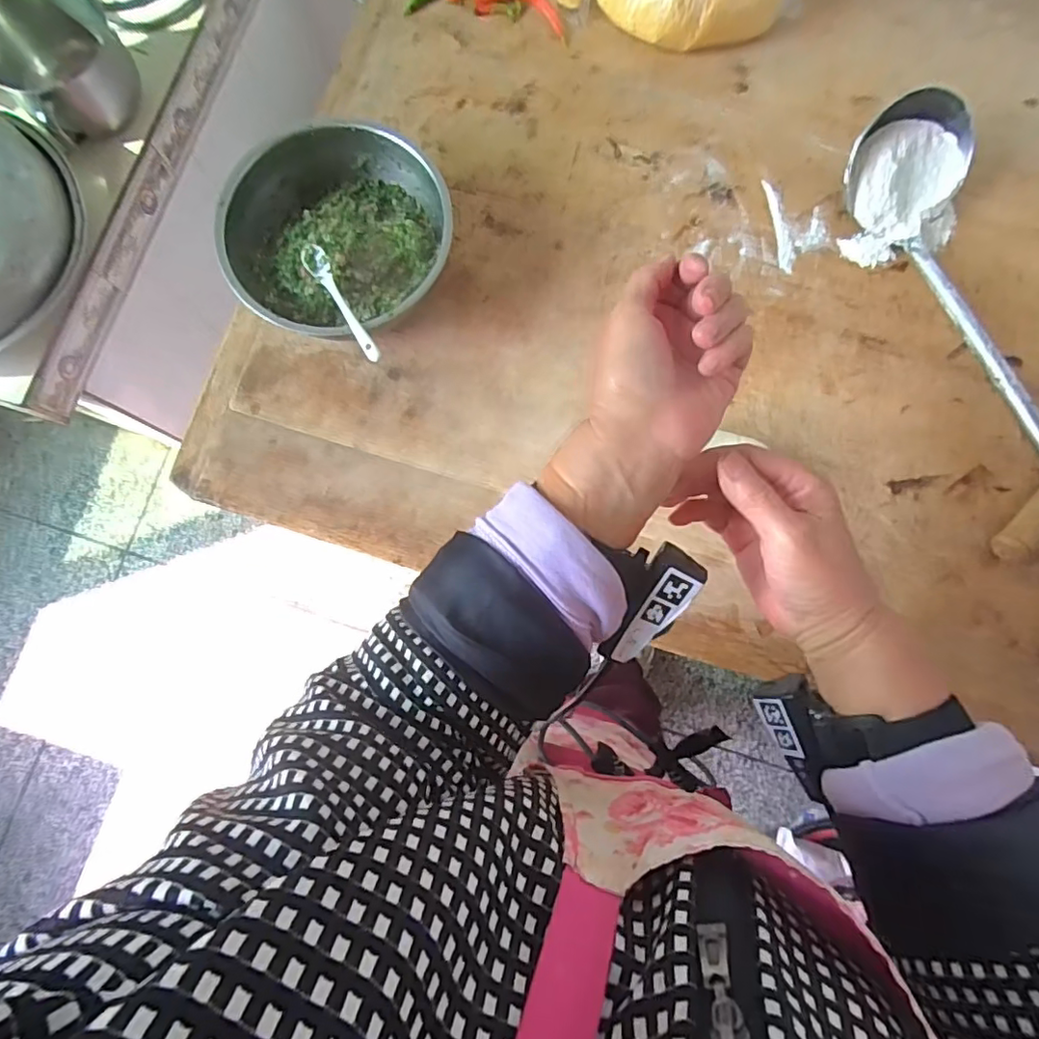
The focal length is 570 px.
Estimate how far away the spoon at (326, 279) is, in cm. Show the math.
Opposite edges: (305, 245), (380, 358)
Actual span parallel to the image plane ≈ 12.8 cm
Span in the image = √((380 - 305)² + (358 - 245)²) = 136 px
Distance = focal length · actual span / span in the image = 570 · 12.8 / 136 = 53.6 cm
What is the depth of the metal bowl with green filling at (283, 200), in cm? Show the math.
Opposite edges: (214, 231), (453, 231)
Actual span parallel to the image plane ≈ 24.5 cm
Span in the image = 453 - 214 = 239 px
Distance = focal length · actual span / span in the image = 570 · 24.5 / 239 = 58.4 cm
